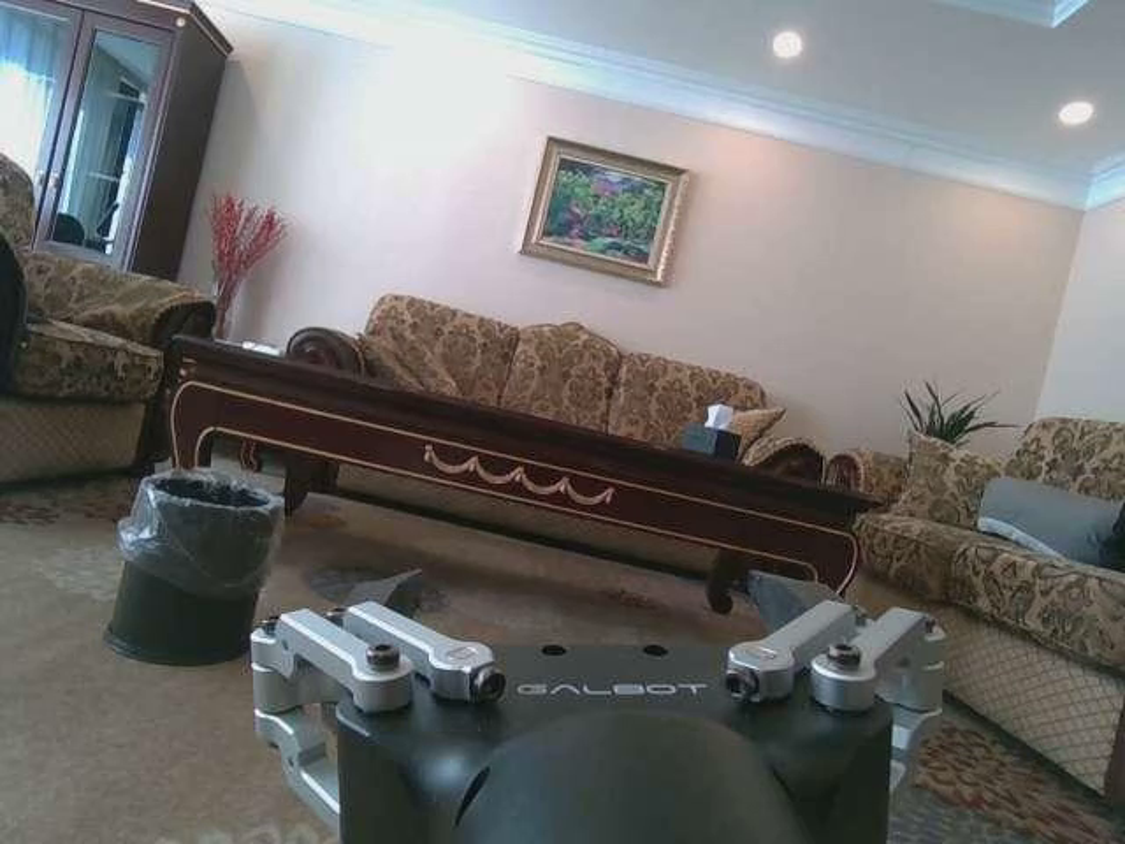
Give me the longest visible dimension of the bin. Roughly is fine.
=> 0.4 meters
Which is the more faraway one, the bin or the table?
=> the table
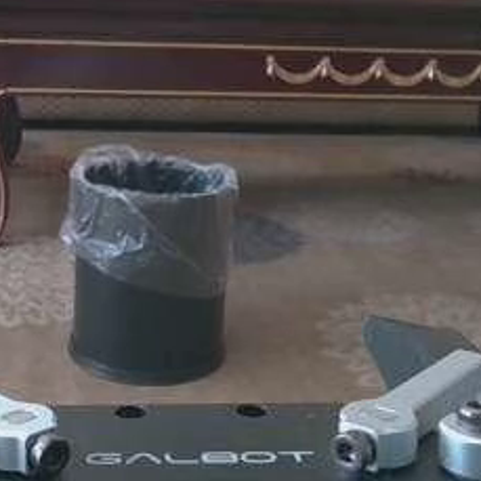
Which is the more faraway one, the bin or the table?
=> the table
